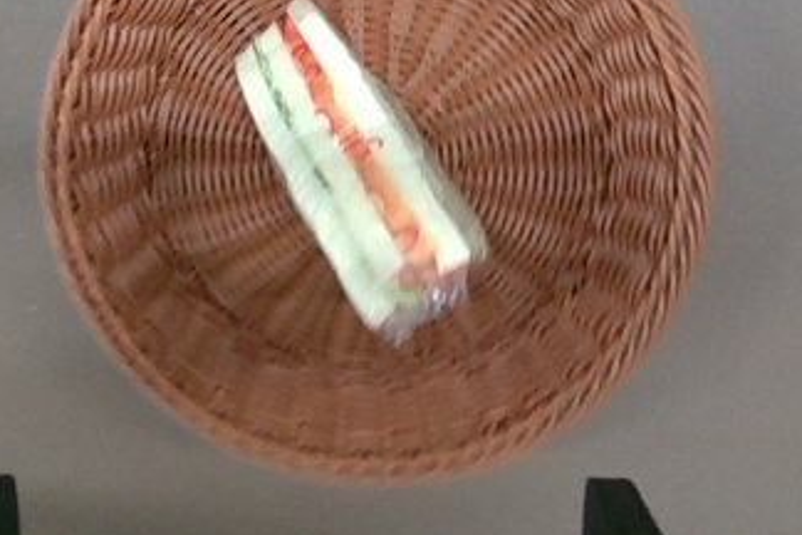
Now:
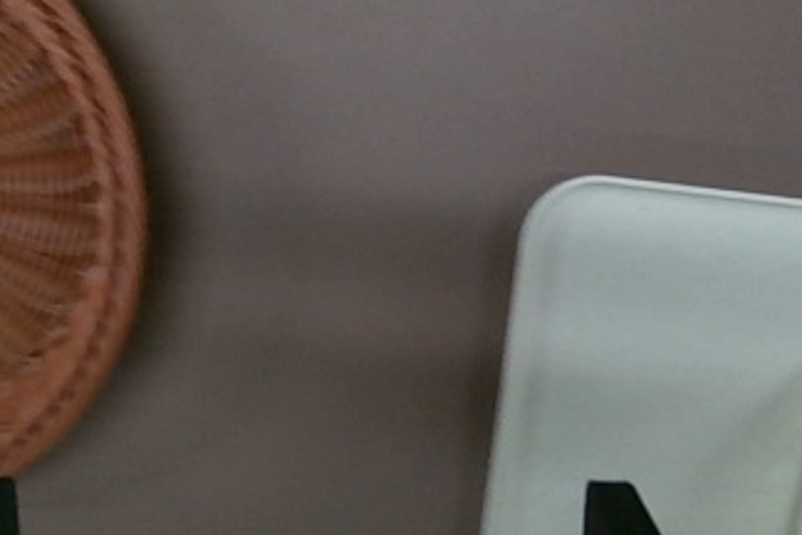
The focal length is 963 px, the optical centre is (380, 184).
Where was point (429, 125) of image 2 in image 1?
out of view
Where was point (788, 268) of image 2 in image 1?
out of view
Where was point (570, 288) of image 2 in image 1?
out of view
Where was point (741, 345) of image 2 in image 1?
out of view
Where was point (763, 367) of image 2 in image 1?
out of view
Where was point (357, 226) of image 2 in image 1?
out of view
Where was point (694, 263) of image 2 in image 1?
out of view
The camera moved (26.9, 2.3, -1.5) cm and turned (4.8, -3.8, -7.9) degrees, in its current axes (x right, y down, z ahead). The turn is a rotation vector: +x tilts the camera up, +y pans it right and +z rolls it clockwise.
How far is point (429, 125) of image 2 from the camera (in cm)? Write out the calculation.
In image 1: out of view, so can't triangulate
Depth: about 44.9 cm
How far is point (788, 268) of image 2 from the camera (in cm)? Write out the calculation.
In image 1: out of view, so can't triangulate
Depth: about 43.9 cm
